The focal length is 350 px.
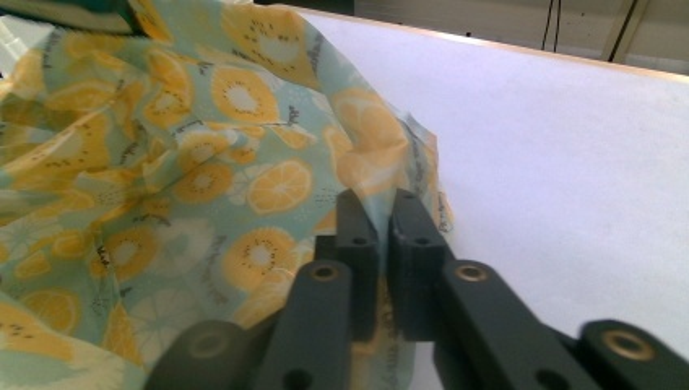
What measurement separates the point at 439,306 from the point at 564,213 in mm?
174

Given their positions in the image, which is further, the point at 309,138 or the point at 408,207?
the point at 309,138

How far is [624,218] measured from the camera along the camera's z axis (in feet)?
0.659

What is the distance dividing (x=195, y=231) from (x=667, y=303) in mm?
246

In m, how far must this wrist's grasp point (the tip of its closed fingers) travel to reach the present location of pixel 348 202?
0.013

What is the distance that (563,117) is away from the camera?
27.3 cm

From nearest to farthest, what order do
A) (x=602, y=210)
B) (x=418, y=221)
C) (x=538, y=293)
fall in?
(x=418, y=221) < (x=538, y=293) < (x=602, y=210)

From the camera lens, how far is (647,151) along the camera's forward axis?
9.25 inches

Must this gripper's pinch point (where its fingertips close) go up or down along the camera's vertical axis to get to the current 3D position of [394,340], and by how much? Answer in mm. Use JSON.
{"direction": "down", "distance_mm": 30}

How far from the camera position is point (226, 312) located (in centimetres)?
17.8

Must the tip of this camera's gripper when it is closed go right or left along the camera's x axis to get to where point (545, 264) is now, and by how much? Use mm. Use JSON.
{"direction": "right", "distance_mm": 99}

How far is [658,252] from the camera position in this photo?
0.602ft

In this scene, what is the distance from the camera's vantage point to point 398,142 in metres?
0.118

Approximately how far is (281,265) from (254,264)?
0.052ft

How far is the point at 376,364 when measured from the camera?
3.47 inches

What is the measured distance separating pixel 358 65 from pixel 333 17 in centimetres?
17.0

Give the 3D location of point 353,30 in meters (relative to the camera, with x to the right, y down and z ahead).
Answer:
(0.012, -0.215, 0.460)

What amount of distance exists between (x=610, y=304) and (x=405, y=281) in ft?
0.489

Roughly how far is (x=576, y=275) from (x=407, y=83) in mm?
228

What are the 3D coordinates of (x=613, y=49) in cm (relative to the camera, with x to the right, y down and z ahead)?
(91.4, -49.2, 118.8)

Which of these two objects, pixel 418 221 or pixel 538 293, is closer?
pixel 418 221

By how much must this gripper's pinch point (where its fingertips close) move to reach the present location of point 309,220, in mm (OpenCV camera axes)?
(-29, 9, 96)

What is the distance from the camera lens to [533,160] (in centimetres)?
24.5

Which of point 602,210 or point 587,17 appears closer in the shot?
point 602,210

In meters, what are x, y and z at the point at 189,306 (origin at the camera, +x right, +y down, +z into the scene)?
(-0.080, 0.058, 0.182)

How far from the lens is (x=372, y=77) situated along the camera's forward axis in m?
0.363

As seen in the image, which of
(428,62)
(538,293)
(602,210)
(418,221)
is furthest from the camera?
(428,62)
